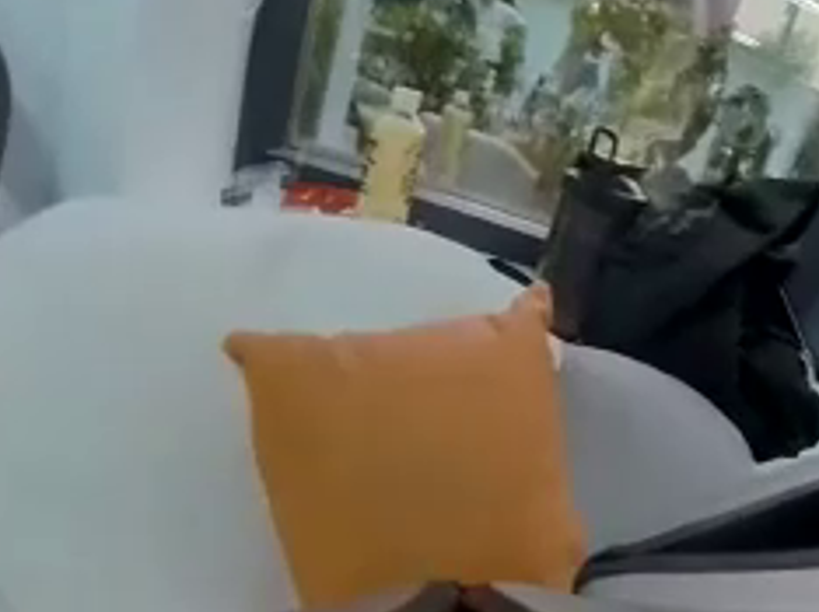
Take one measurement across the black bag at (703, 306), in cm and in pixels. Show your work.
Physical size ≈ 26.1 cm
Edges: (543, 279), (795, 322)
Apparent size = sqrt((795 - 543)^2 + (322 - 279)^2) = 256 px
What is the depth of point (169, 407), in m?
0.29
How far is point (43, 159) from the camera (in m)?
0.52
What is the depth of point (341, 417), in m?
0.25
